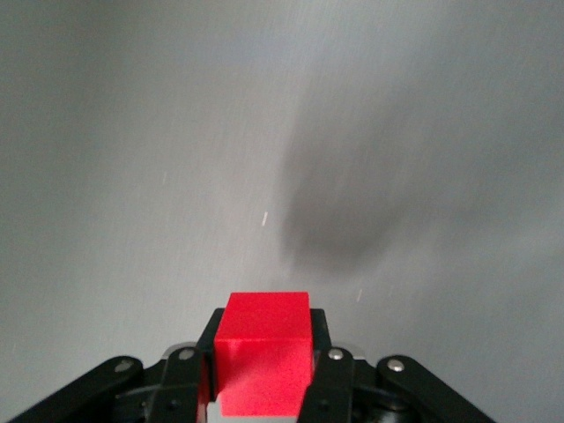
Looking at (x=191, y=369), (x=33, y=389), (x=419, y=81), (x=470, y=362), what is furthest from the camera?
(x=33, y=389)

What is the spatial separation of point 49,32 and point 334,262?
20.6 centimetres

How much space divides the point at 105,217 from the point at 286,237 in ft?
0.380

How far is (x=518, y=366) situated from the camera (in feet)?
0.631

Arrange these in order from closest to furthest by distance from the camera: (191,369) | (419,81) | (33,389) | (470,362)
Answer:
(191,369), (419,81), (470,362), (33,389)

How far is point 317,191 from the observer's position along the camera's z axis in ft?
0.612

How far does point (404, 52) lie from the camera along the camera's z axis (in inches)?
6.41

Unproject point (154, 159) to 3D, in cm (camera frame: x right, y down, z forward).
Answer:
(-7.5, -3.1, 19.8)

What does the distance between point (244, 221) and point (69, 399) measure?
12.0 cm

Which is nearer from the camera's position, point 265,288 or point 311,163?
point 311,163

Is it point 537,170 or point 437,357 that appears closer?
point 537,170

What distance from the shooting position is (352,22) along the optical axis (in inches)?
6.42

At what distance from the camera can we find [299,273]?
0.658 feet

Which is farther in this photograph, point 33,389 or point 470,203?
point 33,389

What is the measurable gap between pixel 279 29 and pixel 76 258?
0.191 meters

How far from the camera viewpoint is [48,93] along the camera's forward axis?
19.9cm

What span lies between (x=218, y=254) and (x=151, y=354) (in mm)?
95

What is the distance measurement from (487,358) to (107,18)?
28.4 centimetres

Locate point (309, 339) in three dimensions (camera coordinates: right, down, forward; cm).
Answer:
(0.9, 4.5, 12.1)

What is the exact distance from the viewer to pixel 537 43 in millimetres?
153

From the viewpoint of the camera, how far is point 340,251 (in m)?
0.193

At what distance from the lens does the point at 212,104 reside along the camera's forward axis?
0.604 ft

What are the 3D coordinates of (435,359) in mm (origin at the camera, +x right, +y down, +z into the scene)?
(89, 86, 200)
